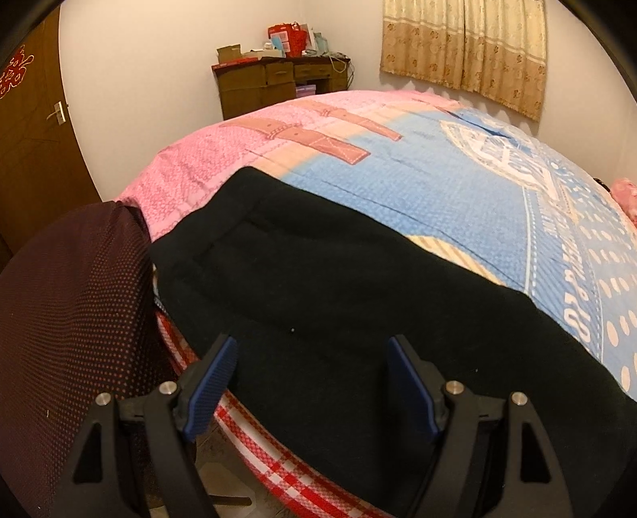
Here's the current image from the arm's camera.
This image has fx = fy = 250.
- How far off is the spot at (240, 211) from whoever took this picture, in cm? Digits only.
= 19.2
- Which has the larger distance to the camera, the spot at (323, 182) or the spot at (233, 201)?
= spot at (323, 182)
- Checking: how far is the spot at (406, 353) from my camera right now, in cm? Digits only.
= 8.9
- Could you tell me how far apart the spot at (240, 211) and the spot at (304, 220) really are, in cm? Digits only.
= 5.6
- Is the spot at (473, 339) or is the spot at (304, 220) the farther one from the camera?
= spot at (304, 220)
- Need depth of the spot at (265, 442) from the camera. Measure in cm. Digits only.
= 11.7
